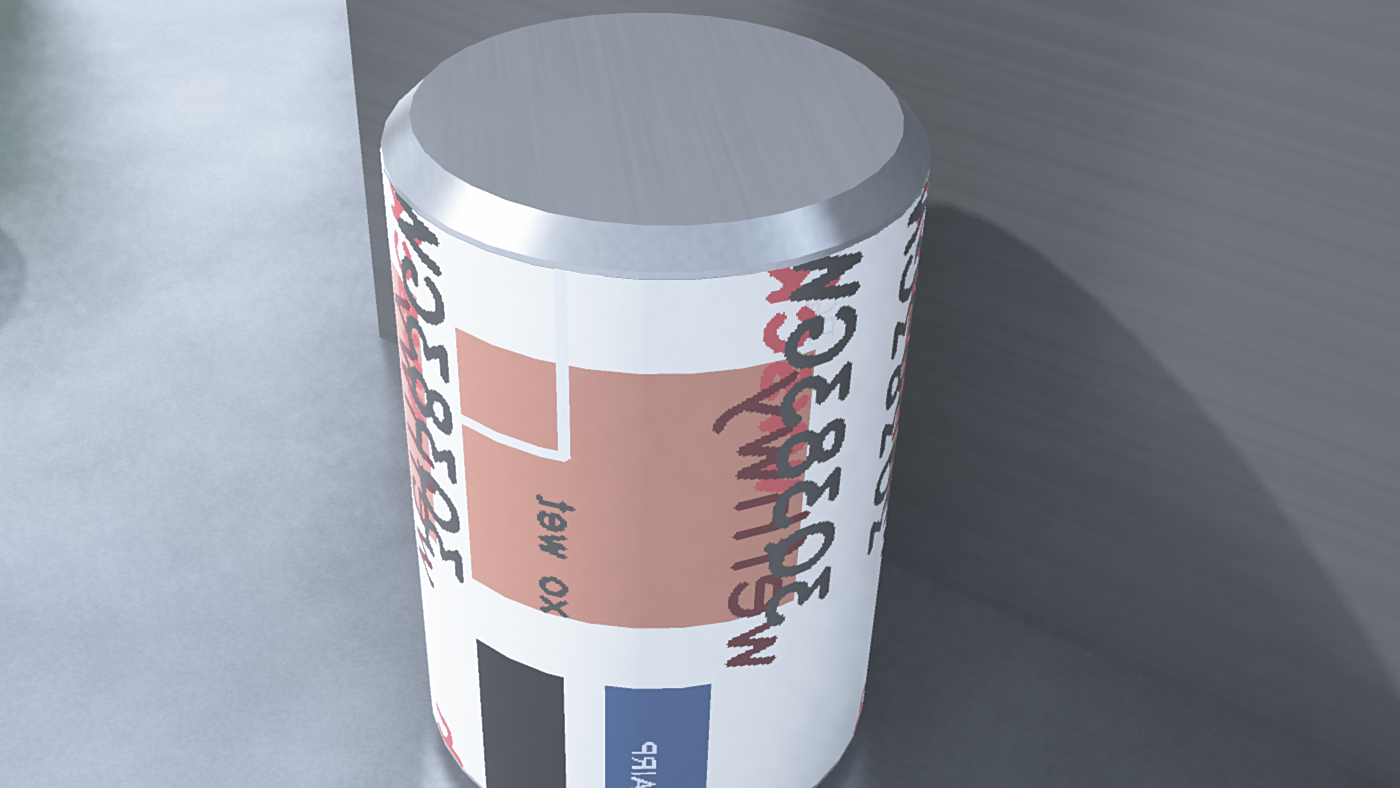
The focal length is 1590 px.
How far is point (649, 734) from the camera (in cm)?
23.1
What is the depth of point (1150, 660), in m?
0.281
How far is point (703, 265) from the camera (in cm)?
18.7
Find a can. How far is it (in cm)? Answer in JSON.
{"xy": [651, 393], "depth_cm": 19.6}
